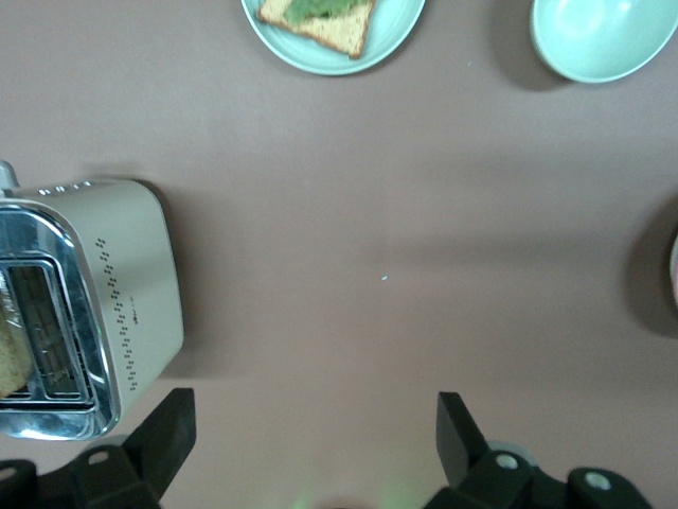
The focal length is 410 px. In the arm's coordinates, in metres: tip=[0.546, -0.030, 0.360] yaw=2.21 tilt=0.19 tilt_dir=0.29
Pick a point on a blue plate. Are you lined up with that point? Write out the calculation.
Blue plate: pixel (394, 16)
Spot straight below the gripper: (352, 231)
Gap right in the image ~ 0.048 m
Gap up in the image ~ 0.236 m
Image right, in the arm's axes = (cos(yaw), sin(yaw)) = (cos(2.21), sin(2.21)) = (-0.597, 0.803)
Image up, in the arm's axes = (-sin(yaw), cos(yaw)) = (-0.803, -0.597)
Move = gap right * image right + gap up * image up = 0.048 * (-0.597, 0.803) + 0.236 * (-0.803, -0.597) = (-0.218, -0.102) m
Goal = tip + move = (0.546, -0.030) + (-0.218, -0.102) = (0.328, -0.132) m
Length of the move = sqrt((-0.218)**2 + (-0.102)**2) = 0.241 m
Lined up (within 0.02 m)? 0.241 >= 0.02, so no
